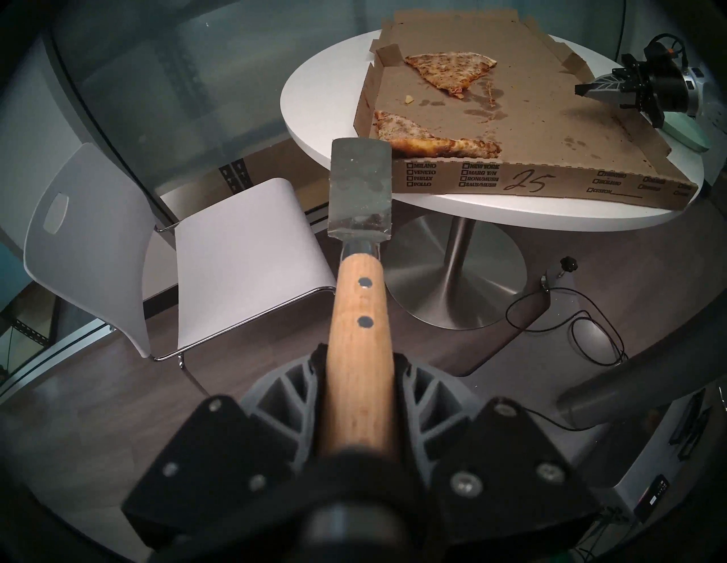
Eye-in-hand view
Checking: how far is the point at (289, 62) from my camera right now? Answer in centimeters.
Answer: Approximately 78.6 centimetres.
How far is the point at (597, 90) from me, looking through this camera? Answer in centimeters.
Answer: Approximately 30.5 centimetres.
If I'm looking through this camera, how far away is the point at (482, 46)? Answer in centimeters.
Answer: Approximately 55.6 centimetres.
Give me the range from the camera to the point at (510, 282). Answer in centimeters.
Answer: Approximately 104.1 centimetres.
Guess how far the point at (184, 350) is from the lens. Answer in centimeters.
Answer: Approximately 56.8 centimetres.
